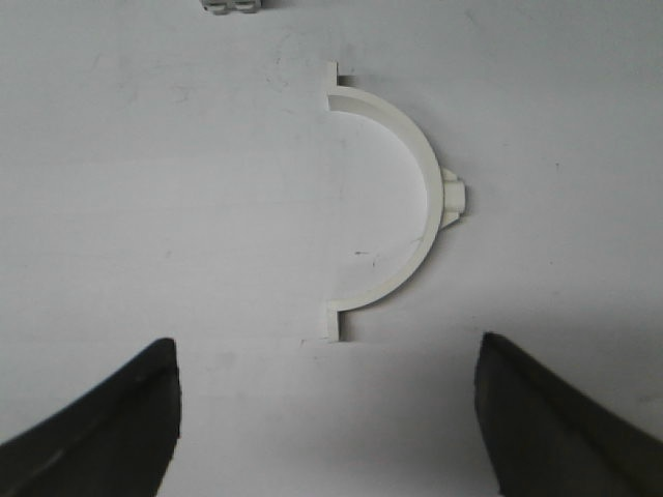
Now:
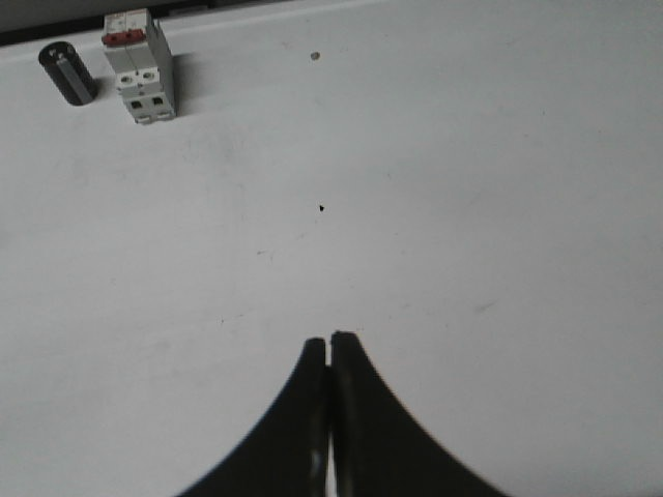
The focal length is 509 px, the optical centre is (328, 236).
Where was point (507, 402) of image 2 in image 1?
out of view
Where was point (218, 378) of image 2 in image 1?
[292, 415]
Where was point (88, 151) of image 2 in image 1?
[138, 47]
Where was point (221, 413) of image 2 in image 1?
[292, 460]
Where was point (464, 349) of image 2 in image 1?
hidden
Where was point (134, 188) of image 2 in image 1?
[199, 121]
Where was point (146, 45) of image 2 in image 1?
out of view
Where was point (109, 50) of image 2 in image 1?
out of view
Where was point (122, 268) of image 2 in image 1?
[181, 240]
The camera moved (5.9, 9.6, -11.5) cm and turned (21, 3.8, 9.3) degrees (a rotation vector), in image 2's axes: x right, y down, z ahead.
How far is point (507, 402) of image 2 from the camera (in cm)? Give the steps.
In image 1: out of view, so can't triangulate
Estimated depth ≈ 31.2 cm
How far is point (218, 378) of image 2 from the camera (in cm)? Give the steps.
In image 1: (292, 415)
Lens distortion: small
Corrected for the turn = (292, 415) rotated by (-21, -3.8, -9.3) degrees = (299, 678)
Shift in y = 678 - 378 = 300 px
Pixels from centre = 678 - 236 = 442 px
Depth = (focal length × move down - pixels from centre × move ahead) / shift = (509 × 9.6 - 442 × (-11.5)) / 300 = (4886.4 - (-5083)) / 300 = 9969.4 / 300 = 33.2 cm
